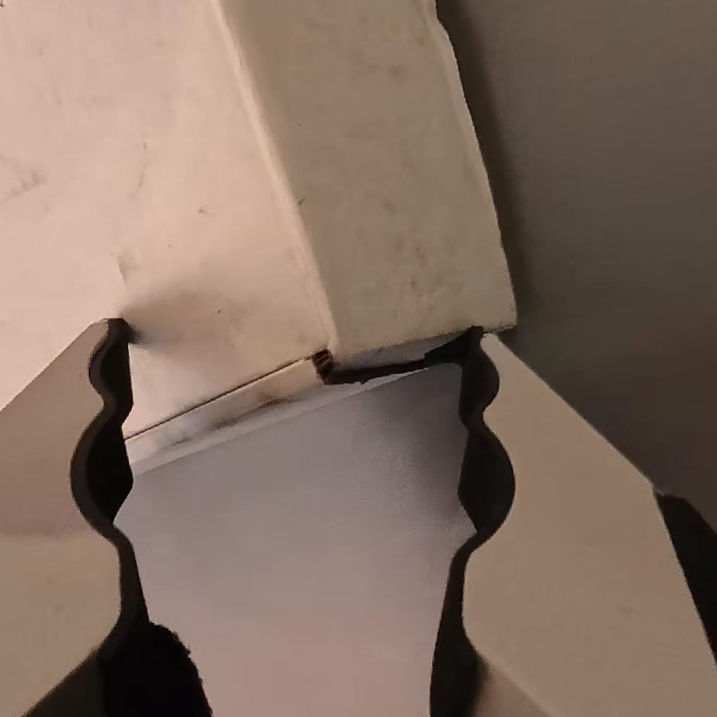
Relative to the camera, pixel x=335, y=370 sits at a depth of 13cm.
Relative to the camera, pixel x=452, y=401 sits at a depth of 17cm.
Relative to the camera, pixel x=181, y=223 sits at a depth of 14cm.
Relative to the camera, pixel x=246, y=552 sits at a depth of 20cm.
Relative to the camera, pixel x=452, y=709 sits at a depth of 8cm.
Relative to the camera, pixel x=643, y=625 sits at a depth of 7cm.
